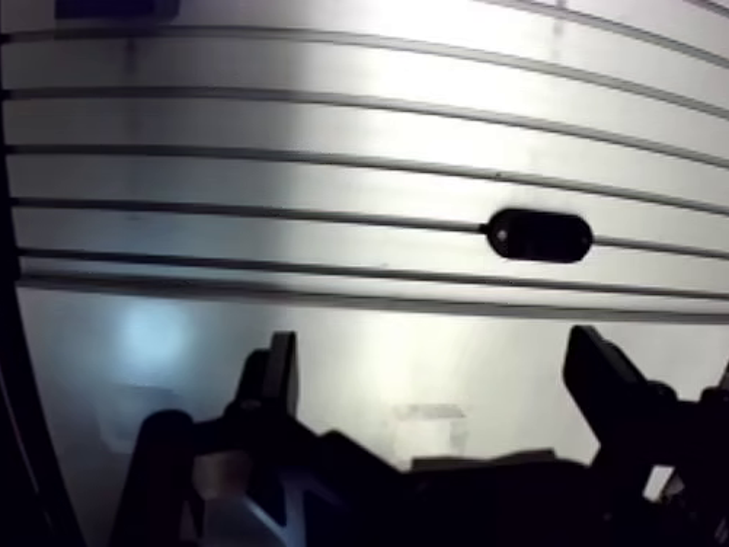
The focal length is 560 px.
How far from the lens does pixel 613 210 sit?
1.609 feet

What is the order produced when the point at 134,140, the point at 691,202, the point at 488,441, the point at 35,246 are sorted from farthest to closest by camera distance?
the point at 488,441, the point at 691,202, the point at 35,246, the point at 134,140

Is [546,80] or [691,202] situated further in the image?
[691,202]

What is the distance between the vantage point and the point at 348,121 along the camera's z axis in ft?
1.428

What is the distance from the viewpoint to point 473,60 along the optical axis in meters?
0.423

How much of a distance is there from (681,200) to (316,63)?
378 mm

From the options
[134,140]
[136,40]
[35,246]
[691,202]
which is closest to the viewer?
[136,40]

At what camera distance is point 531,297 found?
20.63 inches

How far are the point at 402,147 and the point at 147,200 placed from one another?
0.716ft

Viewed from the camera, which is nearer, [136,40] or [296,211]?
[136,40]

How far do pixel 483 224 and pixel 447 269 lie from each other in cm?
5.2

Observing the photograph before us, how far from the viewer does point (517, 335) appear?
1.736 feet

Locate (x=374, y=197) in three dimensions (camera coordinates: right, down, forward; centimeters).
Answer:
(0.9, -6.4, 46.6)

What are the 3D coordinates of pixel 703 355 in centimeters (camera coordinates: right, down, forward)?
(40.2, 9.5, 56.7)

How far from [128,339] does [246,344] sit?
0.373ft

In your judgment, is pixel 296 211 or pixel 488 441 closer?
pixel 296 211

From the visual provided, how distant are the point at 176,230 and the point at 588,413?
391 mm

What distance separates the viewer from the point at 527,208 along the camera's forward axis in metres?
0.482

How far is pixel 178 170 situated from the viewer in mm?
439

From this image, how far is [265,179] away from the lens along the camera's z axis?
1.477ft

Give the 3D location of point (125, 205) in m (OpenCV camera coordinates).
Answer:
(-0.206, -0.059, 0.452)

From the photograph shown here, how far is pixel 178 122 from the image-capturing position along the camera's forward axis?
42.2cm

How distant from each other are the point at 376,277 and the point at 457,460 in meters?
0.245
